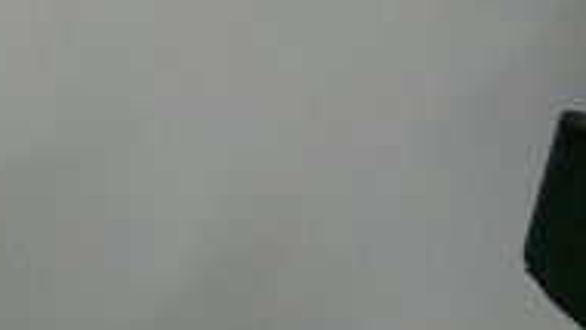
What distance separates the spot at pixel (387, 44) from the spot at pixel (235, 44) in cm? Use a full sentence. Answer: The real-world distance between the spot at pixel (387, 44) and the spot at pixel (235, 44) is approximately 5.8 centimeters.
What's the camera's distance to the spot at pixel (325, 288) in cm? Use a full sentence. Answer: The distance between the lens and the spot at pixel (325, 288) is 19.9 centimeters.
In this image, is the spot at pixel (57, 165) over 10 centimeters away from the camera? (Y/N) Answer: Y.
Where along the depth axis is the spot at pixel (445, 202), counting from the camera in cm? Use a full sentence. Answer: The spot at pixel (445, 202) lies at roughly 22.7 centimeters from the camera.
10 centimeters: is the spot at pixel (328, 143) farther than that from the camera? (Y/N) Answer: Y.
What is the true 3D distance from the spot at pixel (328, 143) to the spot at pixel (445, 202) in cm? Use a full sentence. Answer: The straight-line distance between the spot at pixel (328, 143) and the spot at pixel (445, 202) is 4.2 centimeters.
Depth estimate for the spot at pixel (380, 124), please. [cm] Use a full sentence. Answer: From the look of it, the spot at pixel (380, 124) is 24.3 centimeters from the camera.
